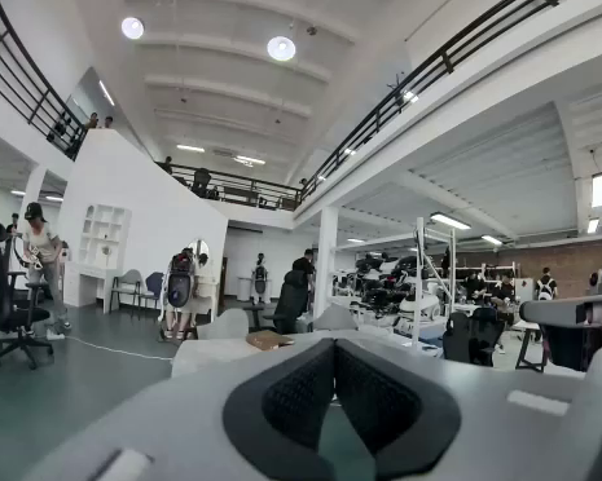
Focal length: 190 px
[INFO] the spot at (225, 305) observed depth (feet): 16
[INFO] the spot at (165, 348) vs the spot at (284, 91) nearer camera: spot at (165, 348)
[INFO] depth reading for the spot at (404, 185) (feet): 8
